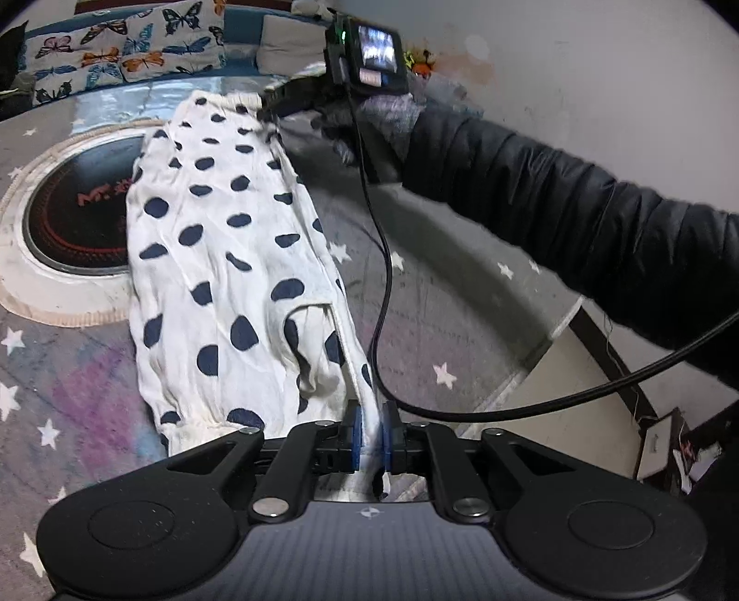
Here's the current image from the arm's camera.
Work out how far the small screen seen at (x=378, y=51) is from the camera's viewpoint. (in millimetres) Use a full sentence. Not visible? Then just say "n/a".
The distance between the camera and the small screen seen at (x=378, y=51) comes out to 256 millimeters.
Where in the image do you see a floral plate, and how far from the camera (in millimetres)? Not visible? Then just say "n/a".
n/a
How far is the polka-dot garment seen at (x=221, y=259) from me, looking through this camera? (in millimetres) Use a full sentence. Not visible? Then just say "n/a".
The camera is separated from the polka-dot garment seen at (x=221, y=259) by 207 millimeters.
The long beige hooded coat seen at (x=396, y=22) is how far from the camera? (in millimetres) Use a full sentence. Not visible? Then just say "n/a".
n/a
